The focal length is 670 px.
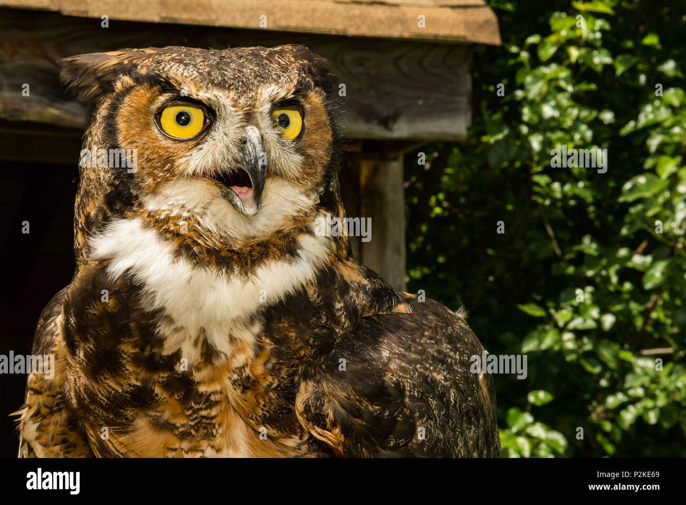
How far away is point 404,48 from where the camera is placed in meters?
2.58

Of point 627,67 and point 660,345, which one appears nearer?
point 627,67

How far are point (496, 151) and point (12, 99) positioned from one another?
239 cm

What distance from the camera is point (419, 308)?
198 centimetres

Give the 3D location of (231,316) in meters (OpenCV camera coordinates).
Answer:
(-0.25, 0.14, 1.51)

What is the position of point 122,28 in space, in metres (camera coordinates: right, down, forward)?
(-0.73, -0.74, 2.21)

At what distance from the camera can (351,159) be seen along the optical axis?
2.96 m

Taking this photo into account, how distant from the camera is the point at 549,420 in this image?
13.2 ft

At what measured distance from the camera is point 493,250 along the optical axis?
4.53 meters

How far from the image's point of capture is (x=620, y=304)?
12.1ft

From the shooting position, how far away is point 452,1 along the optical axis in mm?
2639

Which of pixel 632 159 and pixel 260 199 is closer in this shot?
pixel 260 199

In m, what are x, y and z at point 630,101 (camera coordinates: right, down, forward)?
(1.83, -0.96, 4.25)

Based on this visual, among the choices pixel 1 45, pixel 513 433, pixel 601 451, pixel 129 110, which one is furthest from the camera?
pixel 601 451

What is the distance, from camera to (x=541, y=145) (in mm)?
3594

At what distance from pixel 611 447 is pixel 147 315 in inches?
131

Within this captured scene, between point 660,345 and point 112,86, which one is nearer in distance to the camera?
point 112,86

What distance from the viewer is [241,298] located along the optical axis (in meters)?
1.51

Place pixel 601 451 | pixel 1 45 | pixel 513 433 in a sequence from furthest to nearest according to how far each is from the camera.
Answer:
pixel 601 451
pixel 513 433
pixel 1 45

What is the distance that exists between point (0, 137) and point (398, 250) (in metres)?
1.78

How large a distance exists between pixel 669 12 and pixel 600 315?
2.24 metres

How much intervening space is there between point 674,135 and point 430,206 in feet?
5.75

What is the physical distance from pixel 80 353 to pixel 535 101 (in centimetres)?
280
